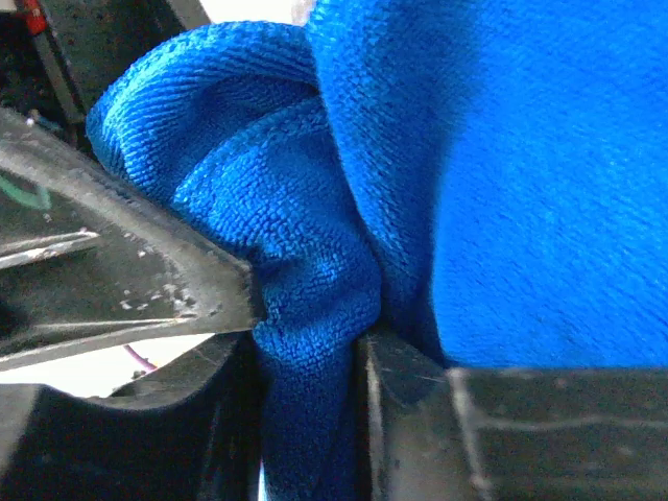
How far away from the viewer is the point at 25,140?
0.089 m

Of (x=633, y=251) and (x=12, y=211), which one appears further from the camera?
(x=12, y=211)

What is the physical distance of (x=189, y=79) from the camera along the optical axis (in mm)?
93

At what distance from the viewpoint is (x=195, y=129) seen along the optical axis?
10.0cm

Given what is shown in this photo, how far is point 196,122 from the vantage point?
0.100m

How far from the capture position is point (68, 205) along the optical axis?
9.3 centimetres

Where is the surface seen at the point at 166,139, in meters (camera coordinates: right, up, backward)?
(-0.036, 0.024, -0.097)

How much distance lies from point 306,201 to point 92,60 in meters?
0.107

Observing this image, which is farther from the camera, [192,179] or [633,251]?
[192,179]

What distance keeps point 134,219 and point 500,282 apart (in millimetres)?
75

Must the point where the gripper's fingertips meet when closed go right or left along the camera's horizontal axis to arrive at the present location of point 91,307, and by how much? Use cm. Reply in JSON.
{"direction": "left", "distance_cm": 5.0}

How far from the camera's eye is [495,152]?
3.54 inches

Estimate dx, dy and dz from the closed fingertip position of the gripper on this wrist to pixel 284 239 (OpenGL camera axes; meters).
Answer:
(-0.004, 0.020, 0.055)

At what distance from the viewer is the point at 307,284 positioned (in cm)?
9.7

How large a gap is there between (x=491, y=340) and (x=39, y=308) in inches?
4.17

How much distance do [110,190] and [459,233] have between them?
0.072 meters

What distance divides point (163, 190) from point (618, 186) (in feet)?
0.293

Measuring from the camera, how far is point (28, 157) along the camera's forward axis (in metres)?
0.087

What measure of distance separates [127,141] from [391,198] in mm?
58

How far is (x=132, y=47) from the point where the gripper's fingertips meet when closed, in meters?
0.115

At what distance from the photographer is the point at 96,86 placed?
0.151 metres

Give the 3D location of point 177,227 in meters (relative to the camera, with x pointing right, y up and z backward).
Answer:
(-0.031, 0.005, -0.091)

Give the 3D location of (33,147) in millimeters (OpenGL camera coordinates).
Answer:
(-60, 20, -89)
